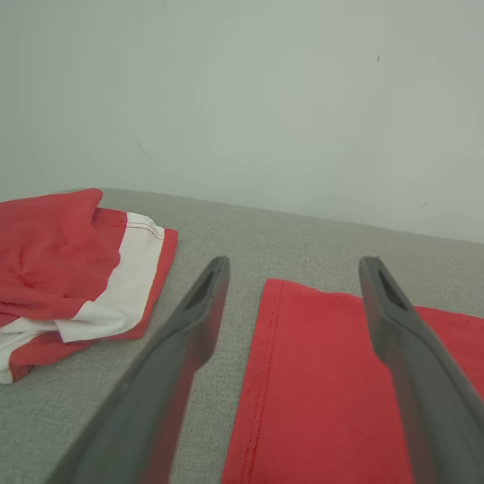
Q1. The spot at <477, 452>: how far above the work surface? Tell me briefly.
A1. Relative to the work surface, the height of the spot at <477, 452> is 15.4cm.

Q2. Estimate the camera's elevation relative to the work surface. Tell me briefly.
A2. The lens's height over the work surface is 20.7cm.

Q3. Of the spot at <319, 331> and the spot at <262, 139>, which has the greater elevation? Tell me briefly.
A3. The one that's higher is the spot at <262, 139>.

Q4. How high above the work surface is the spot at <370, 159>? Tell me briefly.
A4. The spot at <370, 159> is 3.3cm above the work surface.

